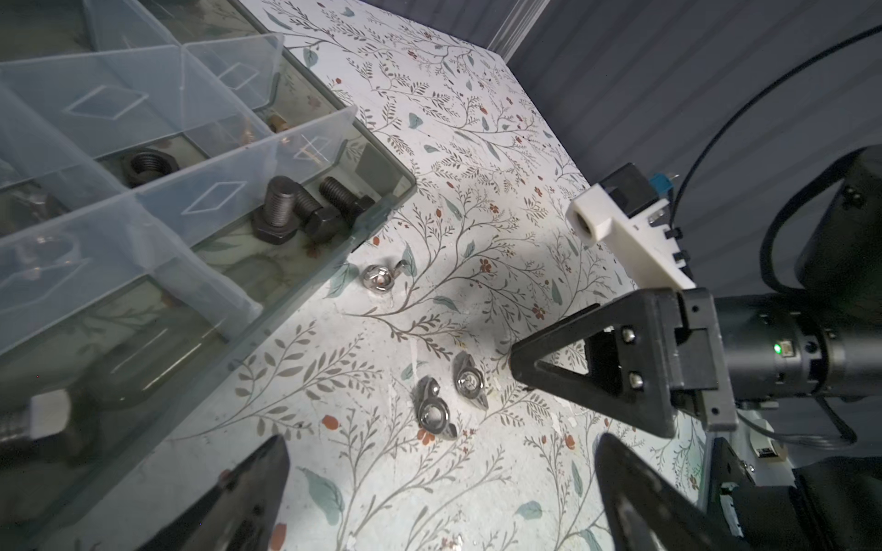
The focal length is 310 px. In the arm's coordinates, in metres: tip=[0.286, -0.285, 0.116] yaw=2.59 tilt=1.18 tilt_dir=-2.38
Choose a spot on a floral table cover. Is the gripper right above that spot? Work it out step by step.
Floral table cover: at (384, 486)
Spot straight below the gripper: (341, 480)
Error right in the image ≈ 0.024 m
Error up in the image ≈ -0.001 m
Image right, in the arm's axes = (cos(yaw), sin(yaw)) = (cos(2.59), sin(2.59)) = (-0.852, 0.524)
Image up, in the arm's axes = (-sin(yaw), cos(yaw)) = (-0.524, -0.852)
Move = error right × image right + error up × image up = 0.024 × (-0.852, 0.524) + (-0.001) × (-0.524, -0.852) = (-0.020, 0.013) m
New position = tip + move = (0.286, -0.285) + (-0.020, 0.013) = (0.266, -0.272) m
Length of the move = √((-0.020)² + 0.013²) = 0.024 m
Lined up (within 0.02 m)? 0.024 ≥ 0.02, so no
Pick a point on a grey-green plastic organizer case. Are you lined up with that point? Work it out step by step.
Grey-green plastic organizer case: at (145, 291)
Spot straight below the gripper: (341, 480)
Error right in the image ≈ -0.114 m
Error up in the image ≈ 0.069 m
Image right, in the arm's axes = (cos(yaw), sin(yaw)) = (cos(2.59), sin(2.59)) = (-0.852, 0.524)
Image up, in the arm's axes = (-sin(yaw), cos(yaw)) = (-0.524, -0.852)
Move = error right × image right + error up × image up = -0.114 × (-0.852, 0.524) + 0.069 × (-0.524, -0.852) = (0.061, -0.119) m
New position = tip + move = (0.286, -0.285) + (0.061, -0.119) = (0.347, -0.404) m
Length of the move = √(0.061² + (-0.119)²) = 0.134 m
Lined up (within 0.02 m)? 0.134 ≥ 0.02, so no
